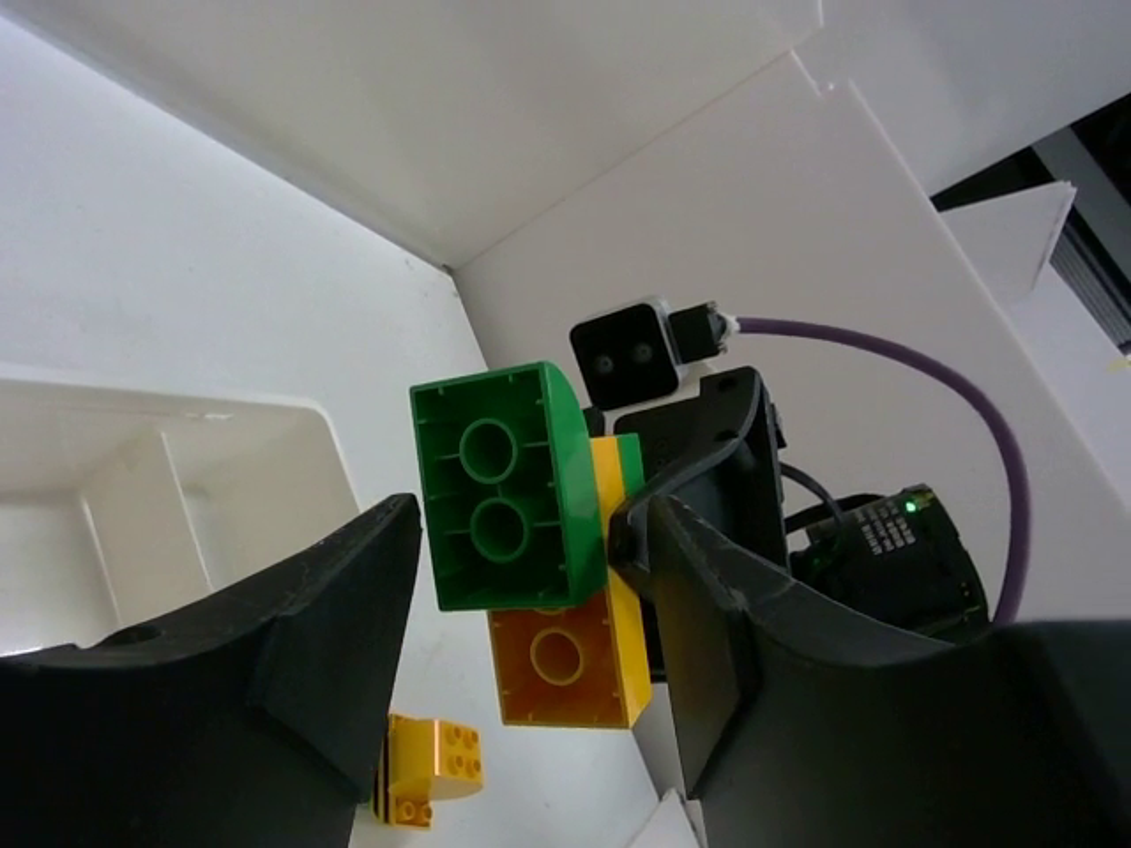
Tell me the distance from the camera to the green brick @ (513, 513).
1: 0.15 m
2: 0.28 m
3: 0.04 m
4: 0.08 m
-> 1
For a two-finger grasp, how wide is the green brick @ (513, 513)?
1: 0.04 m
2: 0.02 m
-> 1
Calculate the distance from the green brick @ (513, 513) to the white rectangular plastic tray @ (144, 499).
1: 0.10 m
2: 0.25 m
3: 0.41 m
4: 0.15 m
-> 2
